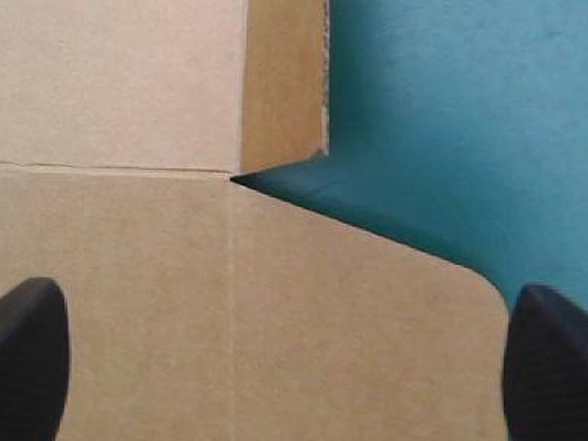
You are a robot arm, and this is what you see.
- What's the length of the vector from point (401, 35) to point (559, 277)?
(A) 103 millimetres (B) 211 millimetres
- A
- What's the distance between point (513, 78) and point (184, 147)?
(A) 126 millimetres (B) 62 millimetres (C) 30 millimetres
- A
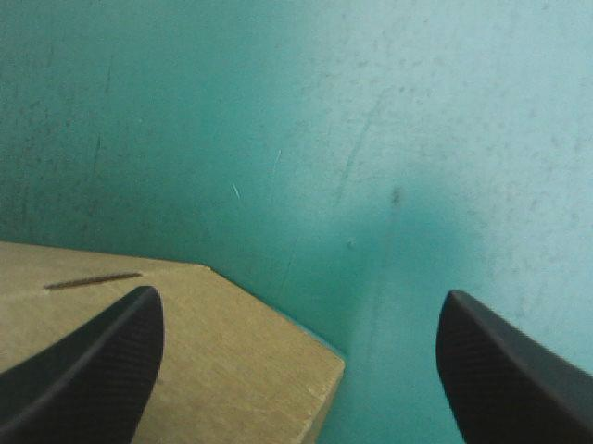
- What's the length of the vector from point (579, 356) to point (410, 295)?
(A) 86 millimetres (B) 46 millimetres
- A
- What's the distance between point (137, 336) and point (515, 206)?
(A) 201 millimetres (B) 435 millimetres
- A
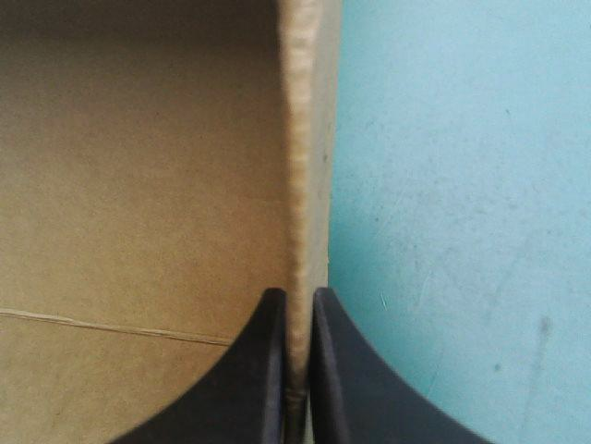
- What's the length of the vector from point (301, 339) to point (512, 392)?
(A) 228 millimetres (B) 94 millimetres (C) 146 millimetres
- A
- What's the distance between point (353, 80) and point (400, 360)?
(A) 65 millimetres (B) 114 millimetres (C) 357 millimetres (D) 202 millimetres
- D
